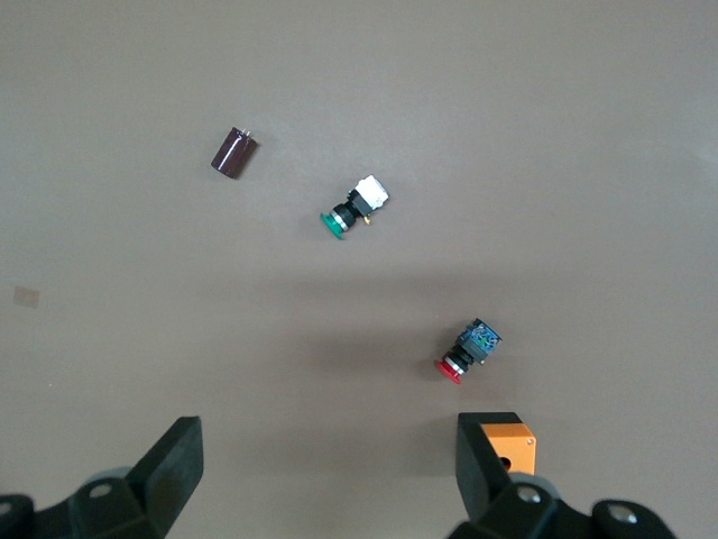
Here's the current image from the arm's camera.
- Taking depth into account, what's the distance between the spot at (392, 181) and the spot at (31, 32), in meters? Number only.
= 0.444
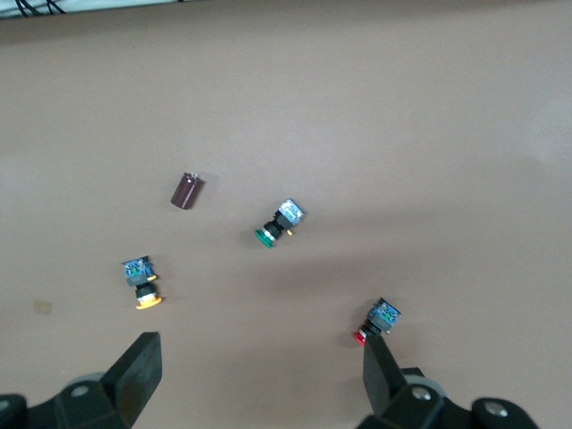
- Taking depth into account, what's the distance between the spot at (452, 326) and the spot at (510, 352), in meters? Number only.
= 0.107
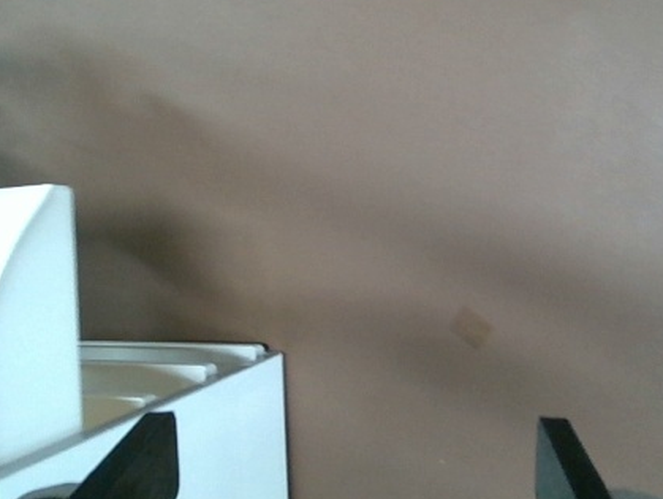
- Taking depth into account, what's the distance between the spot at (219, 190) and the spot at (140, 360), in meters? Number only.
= 0.171
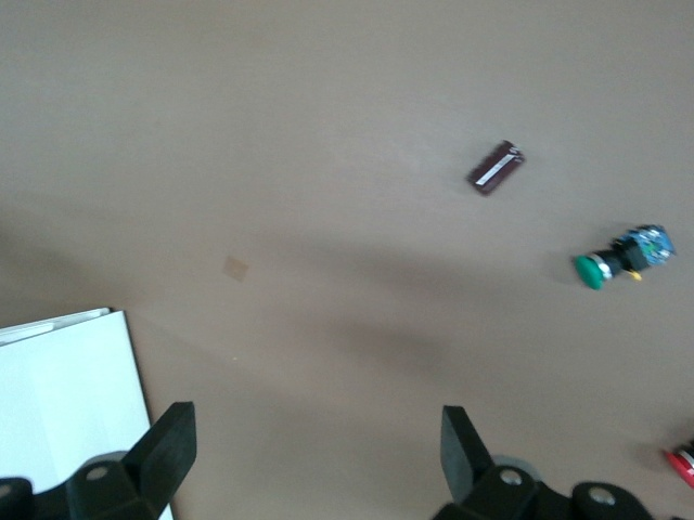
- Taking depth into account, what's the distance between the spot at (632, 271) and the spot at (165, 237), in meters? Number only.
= 0.526
